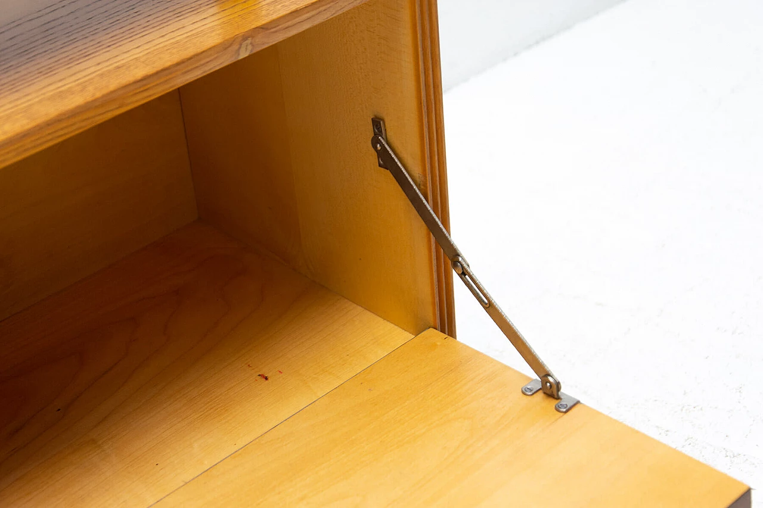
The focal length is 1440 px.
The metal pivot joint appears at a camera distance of 41 in.
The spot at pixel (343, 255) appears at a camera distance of 46 in.
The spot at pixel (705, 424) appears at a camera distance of 51 in.
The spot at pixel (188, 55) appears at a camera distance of 34 in.
